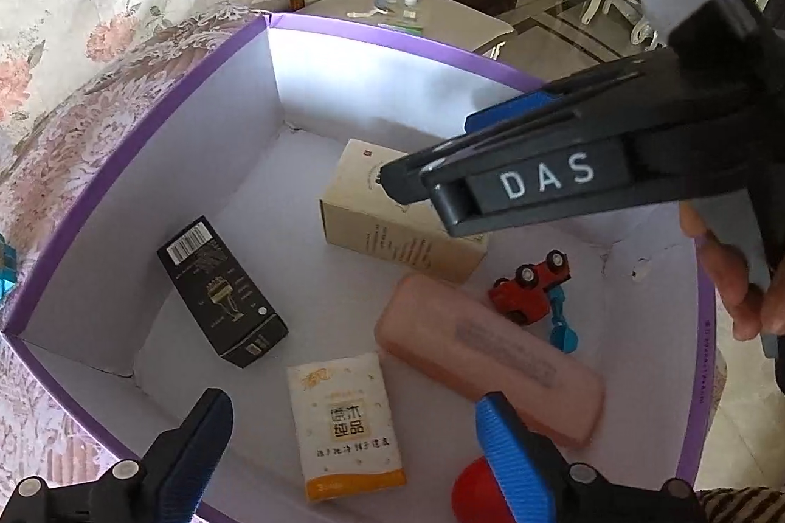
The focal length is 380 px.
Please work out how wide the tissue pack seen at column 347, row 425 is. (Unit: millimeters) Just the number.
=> 50
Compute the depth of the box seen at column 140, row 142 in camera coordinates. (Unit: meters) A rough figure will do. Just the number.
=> 0.16
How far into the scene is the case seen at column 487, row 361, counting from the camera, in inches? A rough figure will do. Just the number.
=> 8
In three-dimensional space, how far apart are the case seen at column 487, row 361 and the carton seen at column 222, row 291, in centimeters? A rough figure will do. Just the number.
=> 15
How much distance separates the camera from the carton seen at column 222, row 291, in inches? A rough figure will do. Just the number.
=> 8
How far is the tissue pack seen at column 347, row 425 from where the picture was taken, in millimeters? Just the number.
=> 184
